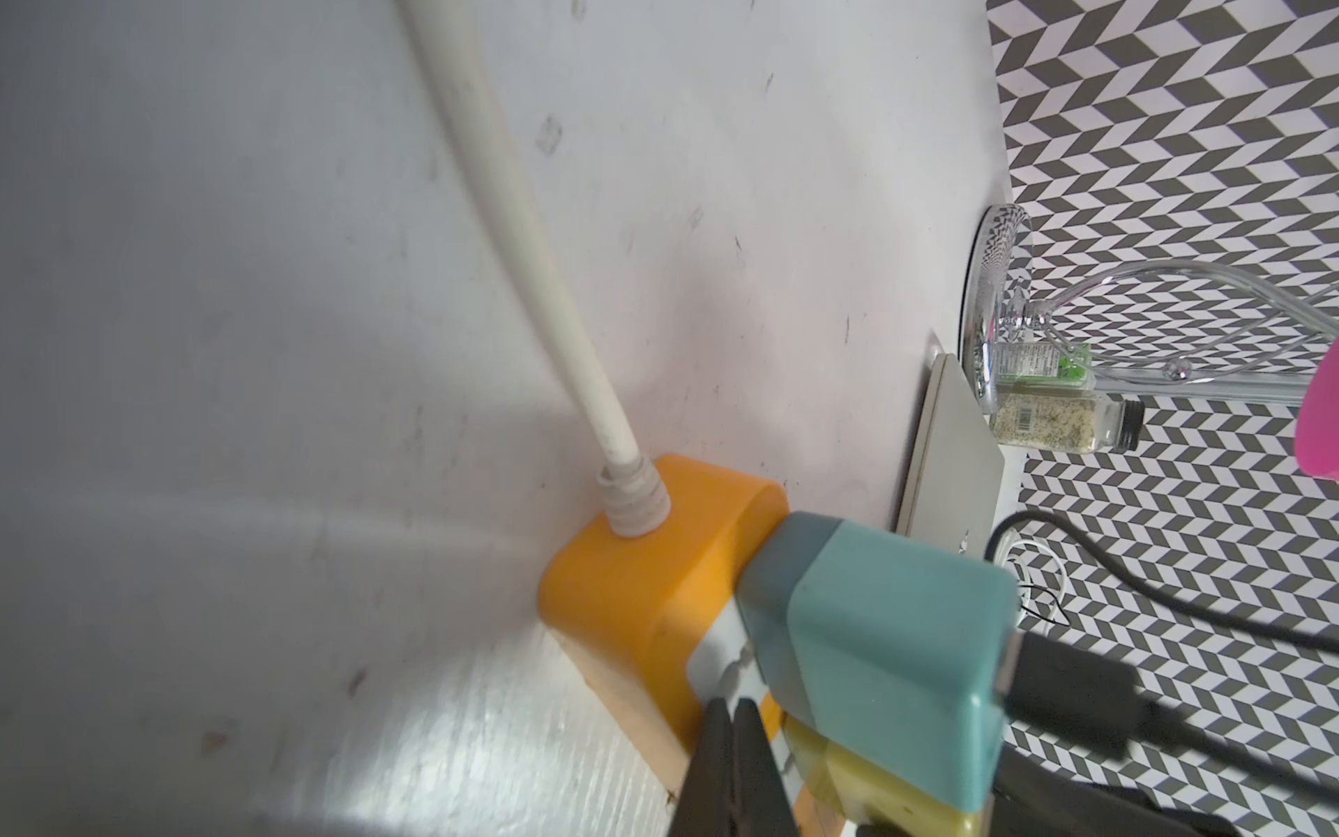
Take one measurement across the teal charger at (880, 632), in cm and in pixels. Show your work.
Physical size ≈ 4.4 cm
Edges: (845, 747), (909, 539)
Size in the image = √((909 - 845)² + (747 - 539)²) = 218 px
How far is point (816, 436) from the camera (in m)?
0.196
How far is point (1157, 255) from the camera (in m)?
0.497
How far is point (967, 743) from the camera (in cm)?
8.0
